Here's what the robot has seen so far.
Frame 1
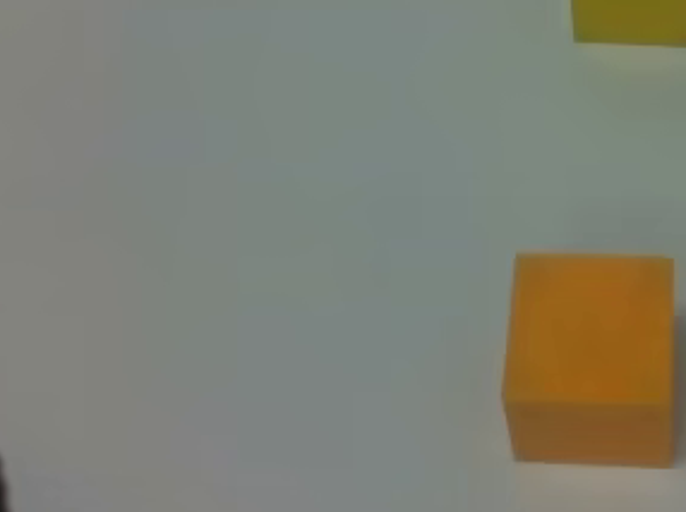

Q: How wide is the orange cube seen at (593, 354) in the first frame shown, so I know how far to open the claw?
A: Approx. 41 mm
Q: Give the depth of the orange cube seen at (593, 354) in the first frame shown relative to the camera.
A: Approx. 350 mm
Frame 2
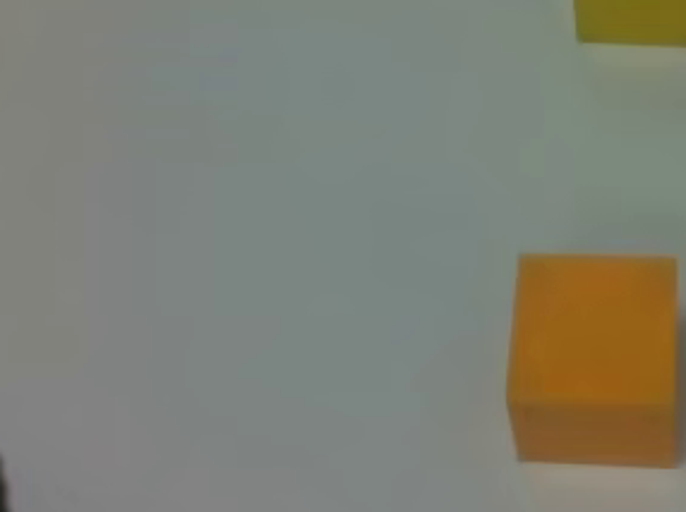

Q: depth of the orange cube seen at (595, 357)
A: Approx. 350 mm
